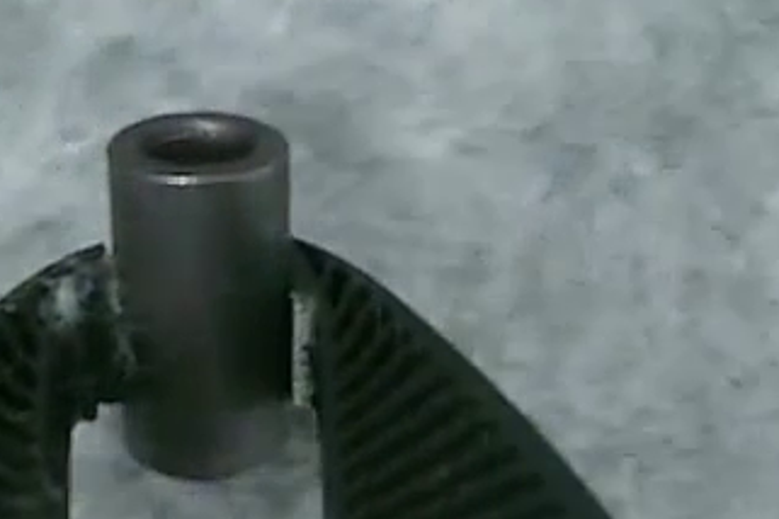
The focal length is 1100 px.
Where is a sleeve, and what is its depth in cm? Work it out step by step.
Pixel: (200, 265)
Endpoints: (197, 112), (208, 478)
Apparent span = √((208 − 197)² + (478 − 112)²) = 366 px
Physical span ≈ 3.9 cm
Distance = focal length × physical span / apparent span = 1100 × 3.9 / 366 = 11.7 cm
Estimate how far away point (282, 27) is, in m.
0.14
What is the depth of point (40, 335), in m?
0.11
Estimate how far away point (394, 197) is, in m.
0.15
